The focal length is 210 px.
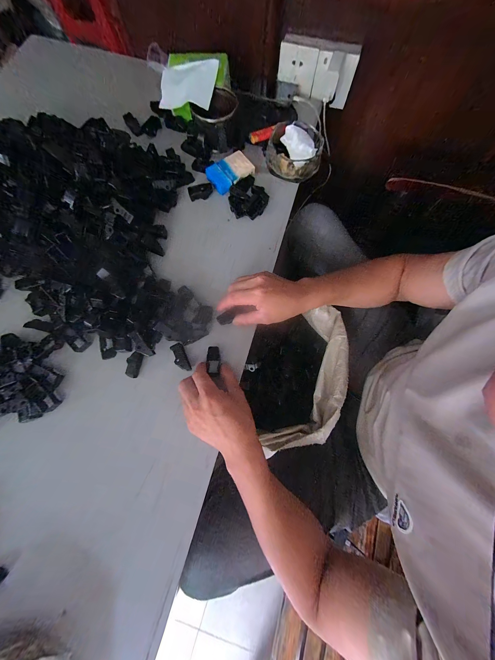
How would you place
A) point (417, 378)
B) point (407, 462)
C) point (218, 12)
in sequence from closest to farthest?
point (407, 462) → point (417, 378) → point (218, 12)

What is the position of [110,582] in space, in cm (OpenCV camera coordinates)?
(-19.8, 36.5, 30.8)

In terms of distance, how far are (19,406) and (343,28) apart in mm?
893

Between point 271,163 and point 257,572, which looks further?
point 271,163

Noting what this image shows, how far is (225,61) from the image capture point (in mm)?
437

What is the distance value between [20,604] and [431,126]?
114.4cm

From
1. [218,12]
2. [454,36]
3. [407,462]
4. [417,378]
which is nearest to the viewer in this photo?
[407,462]

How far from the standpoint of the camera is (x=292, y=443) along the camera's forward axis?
0.380 m

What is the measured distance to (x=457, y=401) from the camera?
238 millimetres

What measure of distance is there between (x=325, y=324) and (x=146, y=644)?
0.558 meters

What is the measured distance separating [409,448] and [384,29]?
28.63 inches

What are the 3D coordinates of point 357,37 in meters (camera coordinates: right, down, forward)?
(0.217, -0.579, 0.421)

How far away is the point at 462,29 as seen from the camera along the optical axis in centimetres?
37.0

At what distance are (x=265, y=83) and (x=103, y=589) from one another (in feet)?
3.373

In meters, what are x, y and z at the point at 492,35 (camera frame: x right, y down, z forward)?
(0.421, -0.507, 0.366)

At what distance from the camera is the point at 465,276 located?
0.904 ft

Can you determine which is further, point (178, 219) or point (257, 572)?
point (178, 219)

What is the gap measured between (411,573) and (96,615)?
391mm

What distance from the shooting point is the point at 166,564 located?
33.9cm

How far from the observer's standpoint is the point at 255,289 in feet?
1.063

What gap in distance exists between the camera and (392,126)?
54.0cm

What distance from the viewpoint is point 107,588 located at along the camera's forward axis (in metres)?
0.302

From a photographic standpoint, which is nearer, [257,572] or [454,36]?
[257,572]
